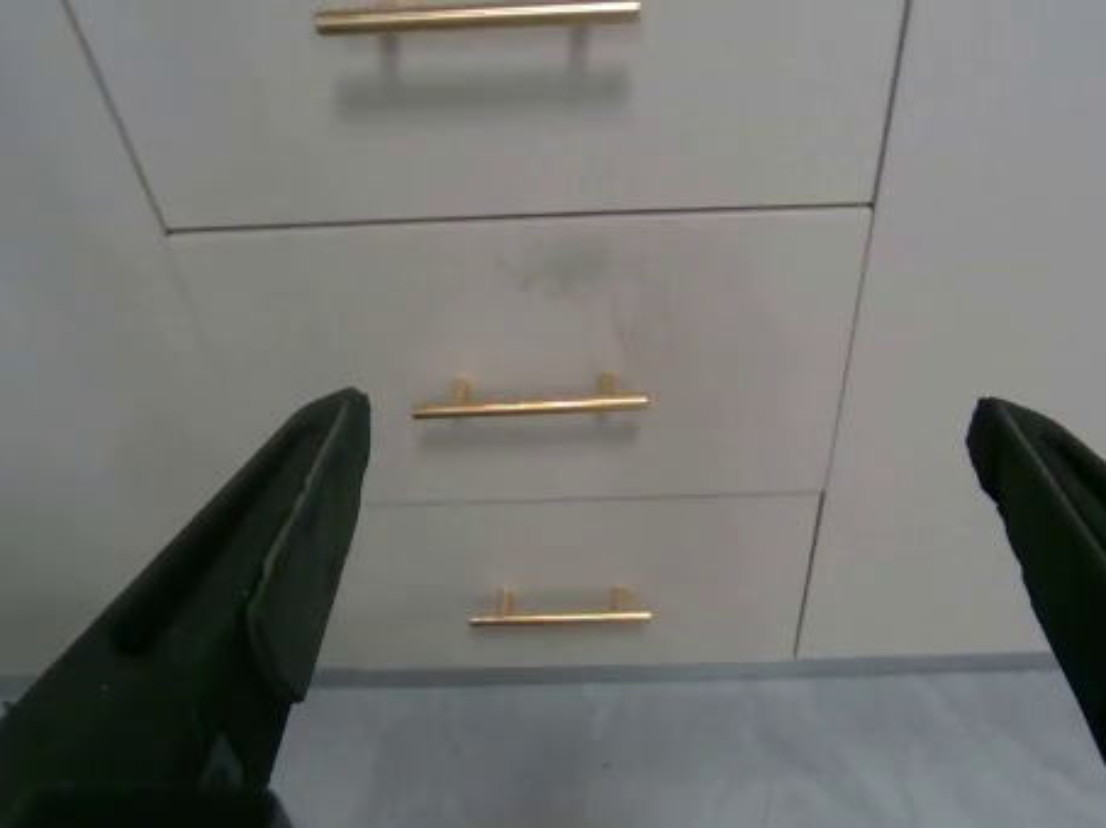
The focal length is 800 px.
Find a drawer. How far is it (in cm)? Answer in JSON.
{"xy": [710, 105], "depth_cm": 42.0}
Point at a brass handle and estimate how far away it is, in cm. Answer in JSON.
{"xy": [624, 617], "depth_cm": 69.6}
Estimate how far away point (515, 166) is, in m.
0.44
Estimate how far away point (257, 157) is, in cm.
43.2
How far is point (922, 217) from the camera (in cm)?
46.7
